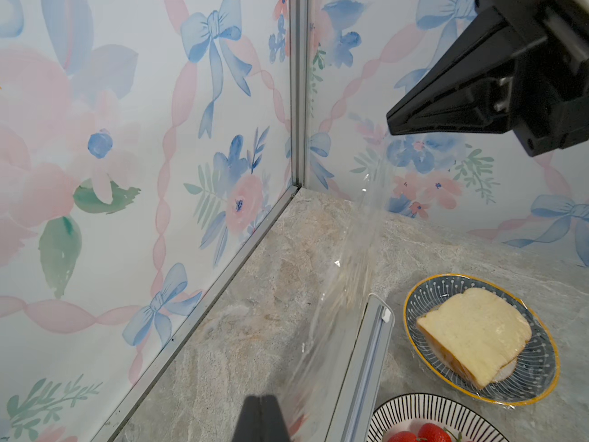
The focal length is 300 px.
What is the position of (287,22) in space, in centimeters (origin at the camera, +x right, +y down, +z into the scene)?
(-1.9, -37.8, 63.7)

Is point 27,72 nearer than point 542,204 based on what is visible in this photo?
Yes

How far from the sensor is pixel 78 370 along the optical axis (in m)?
0.364

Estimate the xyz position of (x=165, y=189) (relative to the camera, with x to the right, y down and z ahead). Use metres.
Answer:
(-0.195, -0.043, 0.437)

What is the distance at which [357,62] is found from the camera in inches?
26.00

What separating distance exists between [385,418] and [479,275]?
345 millimetres

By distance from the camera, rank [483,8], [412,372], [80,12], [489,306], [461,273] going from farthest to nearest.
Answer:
[461,273] → [489,306] → [412,372] → [80,12] → [483,8]

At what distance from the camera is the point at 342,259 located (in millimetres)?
645

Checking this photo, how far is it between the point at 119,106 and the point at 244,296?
14.51 inches

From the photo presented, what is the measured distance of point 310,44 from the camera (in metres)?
0.678

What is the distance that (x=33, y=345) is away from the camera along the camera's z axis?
303mm

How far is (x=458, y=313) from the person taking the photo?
512 mm

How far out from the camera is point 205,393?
44.5 centimetres

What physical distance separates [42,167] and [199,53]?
0.264 m

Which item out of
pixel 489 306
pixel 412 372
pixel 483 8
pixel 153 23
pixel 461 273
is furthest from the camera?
pixel 461 273

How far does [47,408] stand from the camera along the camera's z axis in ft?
1.092

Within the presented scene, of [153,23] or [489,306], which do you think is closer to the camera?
[153,23]

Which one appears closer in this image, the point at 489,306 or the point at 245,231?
the point at 489,306

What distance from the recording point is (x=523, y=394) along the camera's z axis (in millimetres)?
434

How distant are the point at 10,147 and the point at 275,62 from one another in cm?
50.3

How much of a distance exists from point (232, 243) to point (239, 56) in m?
0.341

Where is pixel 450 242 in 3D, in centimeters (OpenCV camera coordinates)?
(32.8, 4.5, 68.5)

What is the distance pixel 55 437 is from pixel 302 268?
0.462m
